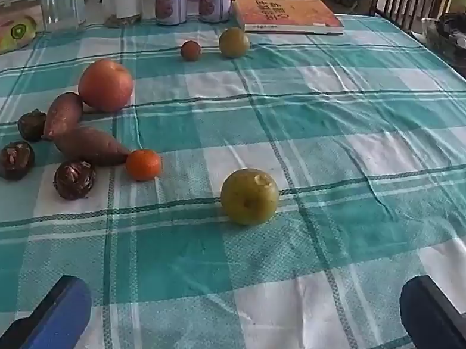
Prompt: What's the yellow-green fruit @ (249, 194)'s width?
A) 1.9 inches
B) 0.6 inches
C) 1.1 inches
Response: A)

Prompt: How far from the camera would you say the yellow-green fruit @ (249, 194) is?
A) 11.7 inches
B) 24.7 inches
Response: A)

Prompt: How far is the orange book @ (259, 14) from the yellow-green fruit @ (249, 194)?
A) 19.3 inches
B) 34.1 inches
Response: A)

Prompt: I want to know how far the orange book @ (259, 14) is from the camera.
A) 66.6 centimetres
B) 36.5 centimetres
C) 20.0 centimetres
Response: A)

